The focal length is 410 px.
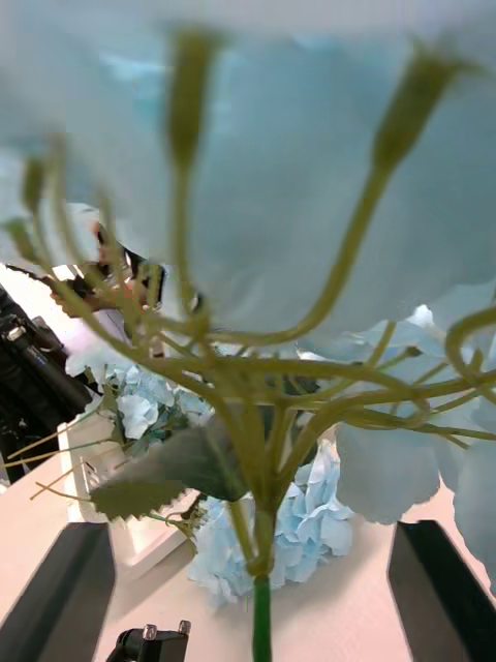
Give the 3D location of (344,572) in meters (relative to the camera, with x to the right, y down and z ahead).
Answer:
(0.106, 0.250, 0.419)

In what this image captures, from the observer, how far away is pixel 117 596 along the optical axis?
1.656 feet

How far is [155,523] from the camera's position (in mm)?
564

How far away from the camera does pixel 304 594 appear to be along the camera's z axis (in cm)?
41.8

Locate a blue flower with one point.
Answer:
(311, 208)

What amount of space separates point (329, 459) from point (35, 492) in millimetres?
596

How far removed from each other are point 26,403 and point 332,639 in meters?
0.89

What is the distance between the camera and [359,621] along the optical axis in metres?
0.38

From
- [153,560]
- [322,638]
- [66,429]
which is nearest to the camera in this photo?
[322,638]

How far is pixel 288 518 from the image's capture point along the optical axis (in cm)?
41.1

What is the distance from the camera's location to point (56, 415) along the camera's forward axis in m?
1.00

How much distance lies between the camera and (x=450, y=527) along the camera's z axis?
1.348 ft

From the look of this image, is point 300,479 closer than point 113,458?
Yes

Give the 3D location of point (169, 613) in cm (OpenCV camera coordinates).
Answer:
(-8.3, 32.2, 46.0)

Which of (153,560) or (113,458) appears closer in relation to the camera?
(153,560)

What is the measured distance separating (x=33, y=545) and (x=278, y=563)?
45.5 centimetres

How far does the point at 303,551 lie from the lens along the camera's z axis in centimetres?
41.3

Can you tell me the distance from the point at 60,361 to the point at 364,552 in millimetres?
883
